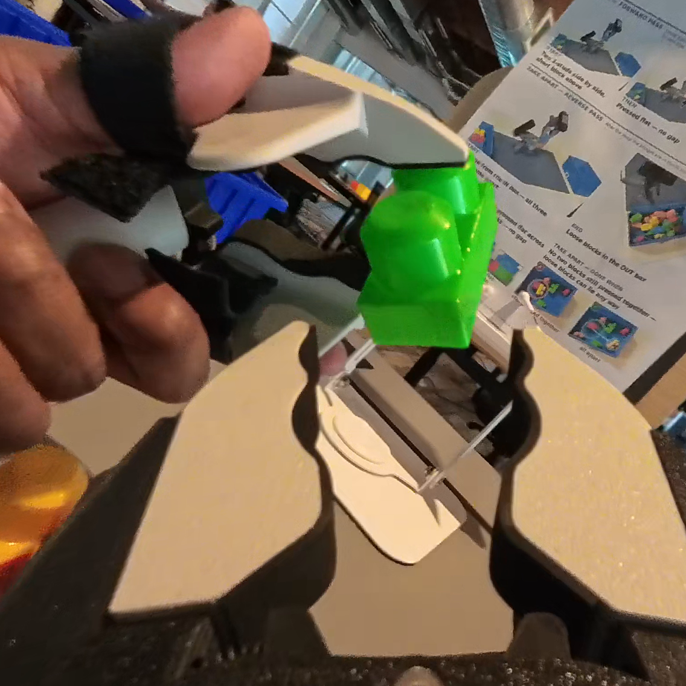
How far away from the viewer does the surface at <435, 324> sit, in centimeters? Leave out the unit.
13.8
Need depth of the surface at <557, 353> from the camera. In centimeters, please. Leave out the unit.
10.8
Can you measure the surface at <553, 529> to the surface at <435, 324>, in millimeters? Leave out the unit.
77
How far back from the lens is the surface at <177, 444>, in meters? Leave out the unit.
0.090
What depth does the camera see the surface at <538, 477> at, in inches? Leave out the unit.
3.0
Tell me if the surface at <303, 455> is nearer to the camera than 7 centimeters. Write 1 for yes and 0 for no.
0
